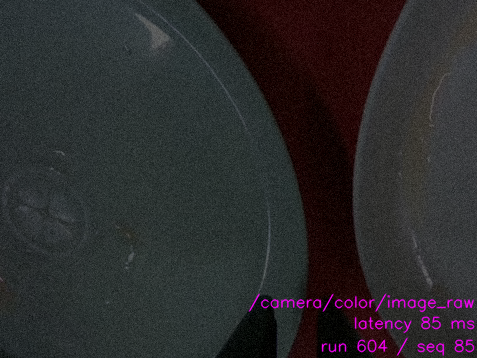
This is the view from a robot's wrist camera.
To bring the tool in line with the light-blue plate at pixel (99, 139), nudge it left.
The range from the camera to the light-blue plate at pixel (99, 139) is 112 millimeters.
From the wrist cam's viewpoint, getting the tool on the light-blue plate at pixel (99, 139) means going up.
